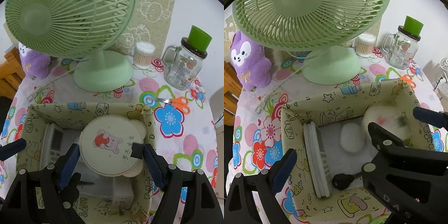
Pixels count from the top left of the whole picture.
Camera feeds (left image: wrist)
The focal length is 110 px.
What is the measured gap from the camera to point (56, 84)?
0.945 feet

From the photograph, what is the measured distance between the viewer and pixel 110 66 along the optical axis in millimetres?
271

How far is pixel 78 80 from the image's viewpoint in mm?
276

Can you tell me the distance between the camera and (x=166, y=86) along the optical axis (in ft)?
0.877

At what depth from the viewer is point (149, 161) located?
89mm

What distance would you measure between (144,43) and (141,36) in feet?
0.130

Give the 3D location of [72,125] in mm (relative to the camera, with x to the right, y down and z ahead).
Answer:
(-70, 24, 180)

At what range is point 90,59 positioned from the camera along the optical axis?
0.813 feet

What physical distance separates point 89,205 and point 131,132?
12.5 cm

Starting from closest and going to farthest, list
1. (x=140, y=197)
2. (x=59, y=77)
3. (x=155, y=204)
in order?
1. (x=140, y=197)
2. (x=155, y=204)
3. (x=59, y=77)

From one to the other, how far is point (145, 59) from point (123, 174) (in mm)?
285

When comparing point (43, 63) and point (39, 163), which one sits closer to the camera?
point (39, 163)

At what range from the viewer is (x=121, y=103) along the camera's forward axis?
0.131m

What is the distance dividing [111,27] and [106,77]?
0.166 meters

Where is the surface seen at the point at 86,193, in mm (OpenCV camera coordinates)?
(-49, 154, 153)

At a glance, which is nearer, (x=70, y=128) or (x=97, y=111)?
(x=97, y=111)

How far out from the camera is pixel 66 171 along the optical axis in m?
0.071
